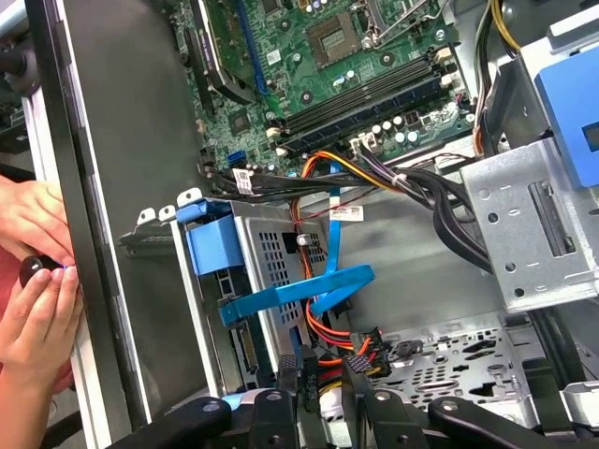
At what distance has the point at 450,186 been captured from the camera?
22.3 centimetres

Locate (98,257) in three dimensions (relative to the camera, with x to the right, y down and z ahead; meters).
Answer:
(-0.118, 0.017, 0.219)

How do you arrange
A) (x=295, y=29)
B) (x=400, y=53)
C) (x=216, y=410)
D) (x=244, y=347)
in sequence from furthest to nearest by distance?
(x=295, y=29) > (x=400, y=53) > (x=244, y=347) > (x=216, y=410)

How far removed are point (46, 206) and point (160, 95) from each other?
24.5 centimetres

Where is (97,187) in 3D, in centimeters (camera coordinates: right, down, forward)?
(-12.4, -2.6, 22.8)

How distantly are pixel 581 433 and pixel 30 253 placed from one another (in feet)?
1.829

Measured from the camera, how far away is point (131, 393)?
0.211 m

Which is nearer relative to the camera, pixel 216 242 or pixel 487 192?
pixel 487 192

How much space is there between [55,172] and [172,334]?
375 millimetres

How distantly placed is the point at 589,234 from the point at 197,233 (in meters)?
0.179

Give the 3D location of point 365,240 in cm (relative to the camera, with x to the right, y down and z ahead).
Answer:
(6.0, 1.0, 33.2)

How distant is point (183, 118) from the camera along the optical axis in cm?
36.9

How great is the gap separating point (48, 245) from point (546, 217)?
1.611 ft

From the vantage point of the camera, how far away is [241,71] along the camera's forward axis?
31.9 centimetres

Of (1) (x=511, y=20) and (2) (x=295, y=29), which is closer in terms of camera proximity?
(1) (x=511, y=20)

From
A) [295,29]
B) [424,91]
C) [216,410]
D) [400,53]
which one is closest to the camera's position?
[216,410]

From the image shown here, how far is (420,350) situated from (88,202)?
0.249 m

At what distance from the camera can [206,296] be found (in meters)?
0.211

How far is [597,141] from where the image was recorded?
127 millimetres

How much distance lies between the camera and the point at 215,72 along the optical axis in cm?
29.3

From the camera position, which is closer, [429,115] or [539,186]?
[539,186]

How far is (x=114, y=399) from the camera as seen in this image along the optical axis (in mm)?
210

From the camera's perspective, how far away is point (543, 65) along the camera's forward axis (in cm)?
14.1
